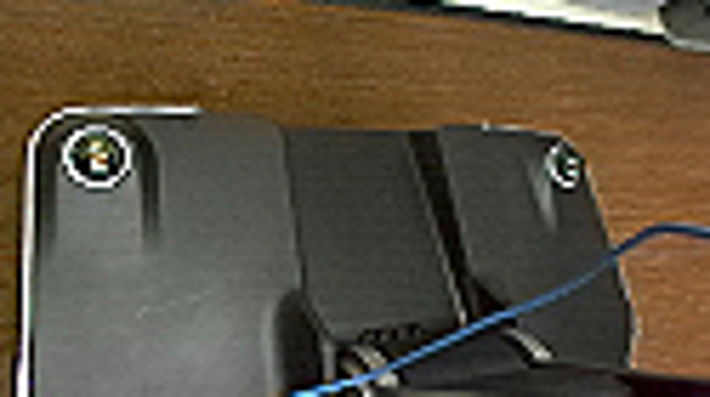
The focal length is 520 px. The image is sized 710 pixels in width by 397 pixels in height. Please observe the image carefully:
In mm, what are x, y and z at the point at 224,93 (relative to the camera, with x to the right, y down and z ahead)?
(-191, -153, 746)

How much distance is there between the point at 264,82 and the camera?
2.550ft

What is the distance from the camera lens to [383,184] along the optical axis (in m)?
0.602

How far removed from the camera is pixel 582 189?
0.685 m

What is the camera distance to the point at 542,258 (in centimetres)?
61.1

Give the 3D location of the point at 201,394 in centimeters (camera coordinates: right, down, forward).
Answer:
(-12.4, 15.9, 40.5)

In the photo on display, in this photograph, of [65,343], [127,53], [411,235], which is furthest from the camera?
[127,53]

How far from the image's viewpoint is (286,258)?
47.4 centimetres

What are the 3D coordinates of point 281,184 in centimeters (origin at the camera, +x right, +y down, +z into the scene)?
(-7.2, -1.4, 50.0)

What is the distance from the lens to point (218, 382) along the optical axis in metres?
0.413

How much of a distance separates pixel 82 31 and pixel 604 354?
2.611 ft

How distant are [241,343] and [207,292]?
0.053m

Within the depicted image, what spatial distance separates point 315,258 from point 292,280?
0.193ft

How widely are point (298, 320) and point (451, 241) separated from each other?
8.46 inches

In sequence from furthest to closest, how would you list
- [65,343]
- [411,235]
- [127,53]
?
[127,53]
[411,235]
[65,343]

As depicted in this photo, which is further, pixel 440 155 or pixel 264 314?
pixel 440 155

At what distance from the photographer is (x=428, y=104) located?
0.827 meters

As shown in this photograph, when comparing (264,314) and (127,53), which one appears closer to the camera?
(264,314)

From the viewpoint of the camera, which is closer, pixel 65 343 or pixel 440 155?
pixel 65 343

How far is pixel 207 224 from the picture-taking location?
459 mm

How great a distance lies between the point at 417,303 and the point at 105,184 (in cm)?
32.8

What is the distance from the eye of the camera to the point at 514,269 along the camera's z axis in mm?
587

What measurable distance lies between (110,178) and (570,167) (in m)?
0.542
